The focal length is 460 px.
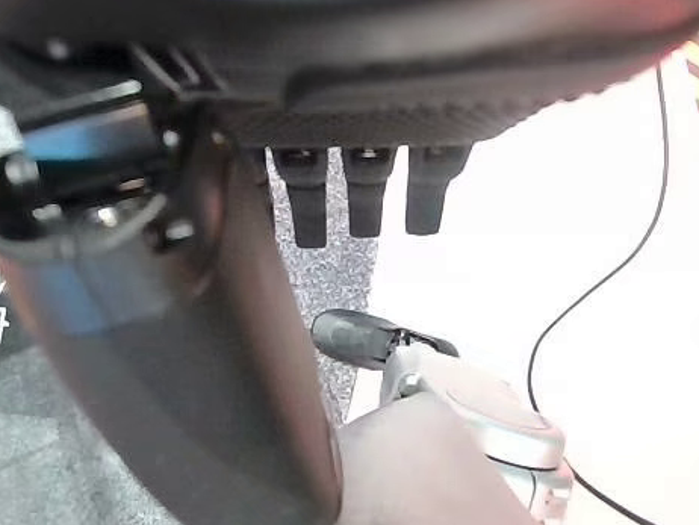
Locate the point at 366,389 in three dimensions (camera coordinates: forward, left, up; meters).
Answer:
(0.595, -0.022, -0.167)

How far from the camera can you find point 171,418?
65mm

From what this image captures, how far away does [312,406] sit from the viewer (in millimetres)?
82

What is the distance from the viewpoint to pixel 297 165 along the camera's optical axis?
0.381 ft

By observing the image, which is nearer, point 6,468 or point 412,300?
point 6,468

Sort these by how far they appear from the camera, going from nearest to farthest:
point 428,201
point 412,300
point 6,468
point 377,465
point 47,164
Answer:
point 47,164 → point 377,465 → point 428,201 → point 6,468 → point 412,300

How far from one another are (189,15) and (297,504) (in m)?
0.081

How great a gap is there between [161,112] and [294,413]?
51mm

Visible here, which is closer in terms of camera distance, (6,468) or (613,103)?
(6,468)

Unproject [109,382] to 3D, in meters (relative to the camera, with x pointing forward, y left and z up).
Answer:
(0.059, 0.032, -0.016)

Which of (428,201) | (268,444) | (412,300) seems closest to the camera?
(268,444)

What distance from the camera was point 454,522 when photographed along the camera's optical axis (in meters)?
0.091

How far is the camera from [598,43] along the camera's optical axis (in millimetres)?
54

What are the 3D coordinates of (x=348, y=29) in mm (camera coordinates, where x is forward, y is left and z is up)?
(50, 0, 25)

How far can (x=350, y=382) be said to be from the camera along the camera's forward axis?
60.0 centimetres

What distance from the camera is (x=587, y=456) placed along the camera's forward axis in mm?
564

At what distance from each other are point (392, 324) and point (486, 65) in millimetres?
538

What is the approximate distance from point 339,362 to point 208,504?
0.531 m

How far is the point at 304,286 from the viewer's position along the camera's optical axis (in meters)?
0.622

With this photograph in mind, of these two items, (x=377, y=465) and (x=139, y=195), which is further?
(x=377, y=465)

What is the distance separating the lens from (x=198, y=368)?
0.203ft

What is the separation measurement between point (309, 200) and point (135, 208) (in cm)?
9.0
